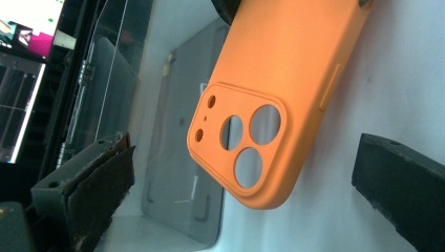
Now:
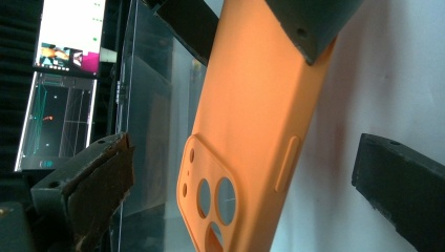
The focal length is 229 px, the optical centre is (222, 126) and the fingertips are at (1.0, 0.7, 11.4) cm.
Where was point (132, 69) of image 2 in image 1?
[102, 51]
